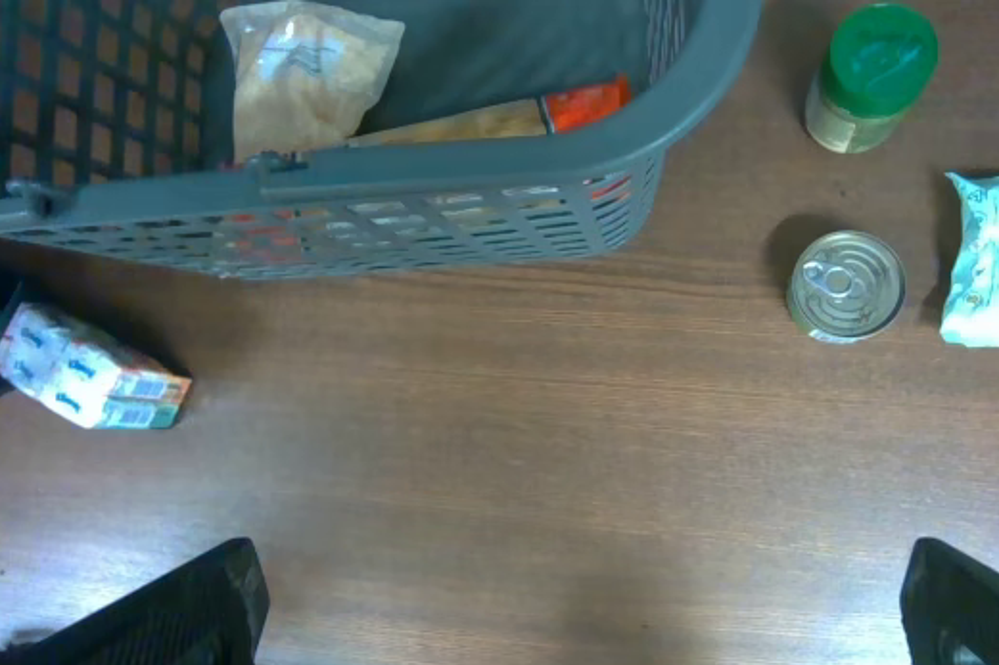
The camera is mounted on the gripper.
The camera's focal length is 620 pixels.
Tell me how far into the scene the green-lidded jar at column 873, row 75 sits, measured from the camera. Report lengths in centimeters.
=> 39.0
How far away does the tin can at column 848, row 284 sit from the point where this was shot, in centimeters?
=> 42.9
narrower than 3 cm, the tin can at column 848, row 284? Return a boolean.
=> False
